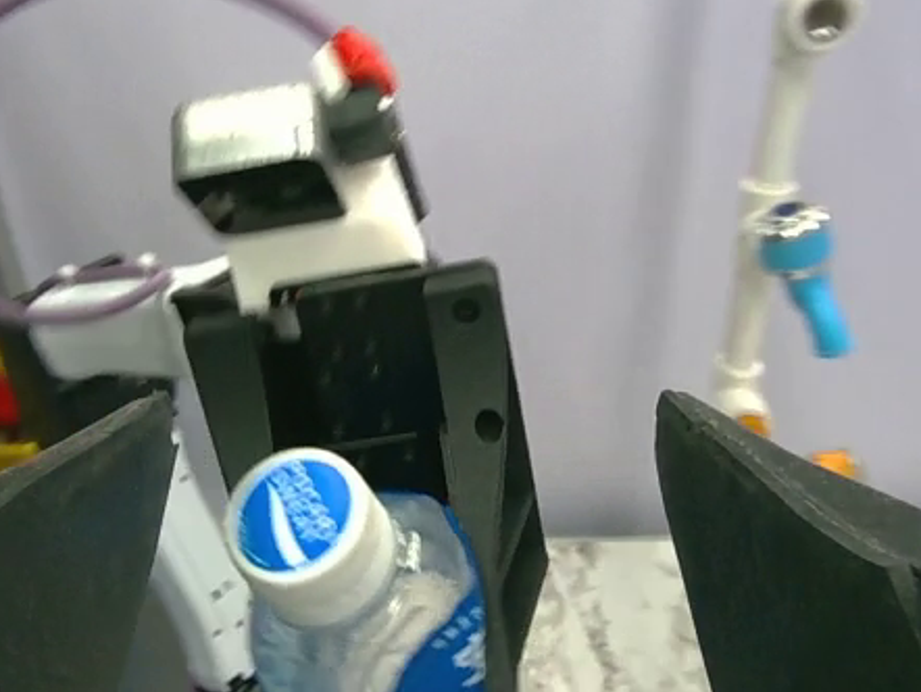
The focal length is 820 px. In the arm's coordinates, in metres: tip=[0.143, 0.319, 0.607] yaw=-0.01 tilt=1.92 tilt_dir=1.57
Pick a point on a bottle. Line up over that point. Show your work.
Bottle: pixel (365, 624)
Spot straight below the gripper: (413, 658)
Gap right in the picture ≈ -0.010 m
Gap up in the picture ≈ -0.001 m
Picture right, in the arm's axes = (cos(yaw), sin(yaw)) = (cos(-0.01), sin(-0.01)) = (1.000, -0.010)
Picture up, in the arm's axes = (-sin(yaw), cos(yaw)) = (0.010, 1.000)
Move = gap right · picture right + gap up · picture up = -0.010 · (1.000, -0.010) + (-0.001) · (0.010, 1.000) = (-0.010, -0.001) m
Target = tip + move = (0.143, 0.319) + (-0.010, -0.001) = (0.133, 0.318) m
Distance to move = √((-0.010)² + (-0.001)²) = 0.010 m
Lined up before moving (within 0.02 m)? 0.010 < 0.02, so yes
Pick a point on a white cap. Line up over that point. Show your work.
White cap: pixel (309, 534)
Spot straight below the gripper: (413, 658)
Gap right in the picture ≈ -0.020 m
Gap up in the picture ≈ -0.004 m
Picture right, in the arm's axes = (cos(yaw), sin(yaw)) = (cos(-0.01), sin(-0.01)) = (1.000, -0.010)
Picture up, in the arm's axes = (-sin(yaw), cos(yaw)) = (0.010, 1.000)
Move = gap right · picture right + gap up · picture up = -0.020 · (1.000, -0.010) + (-0.004) · (0.010, 1.000) = (-0.020, -0.004) m
Target = tip + move = (0.143, 0.319) + (-0.020, -0.004) = (0.123, 0.315) m
Distance to move = √((-0.020)² + (-0.004)²) = 0.02040 m
Lined up before moving (within 0.02 m)? 0.02040 ≥ 0.02, so no
